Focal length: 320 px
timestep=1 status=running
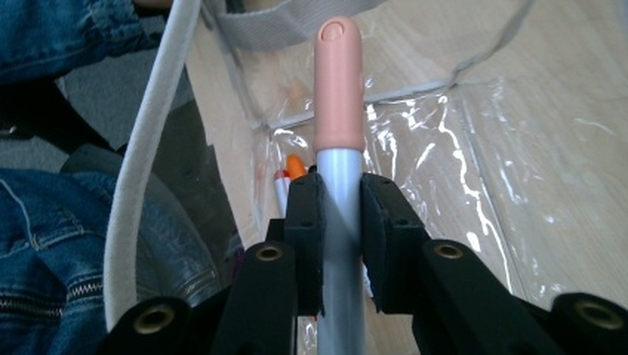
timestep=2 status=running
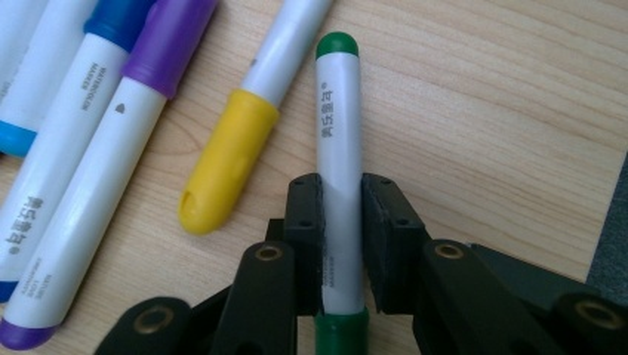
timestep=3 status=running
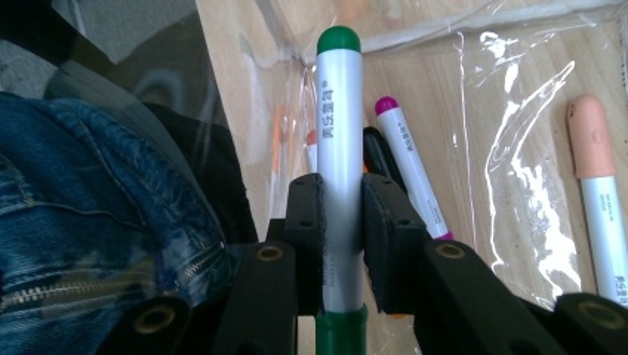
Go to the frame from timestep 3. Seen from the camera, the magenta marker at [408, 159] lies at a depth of 19.1 cm.
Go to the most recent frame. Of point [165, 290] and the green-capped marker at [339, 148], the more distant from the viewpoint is point [165, 290].
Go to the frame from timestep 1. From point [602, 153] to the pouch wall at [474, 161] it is 11.6 cm.
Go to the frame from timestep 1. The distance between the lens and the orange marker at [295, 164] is 30.1 cm.
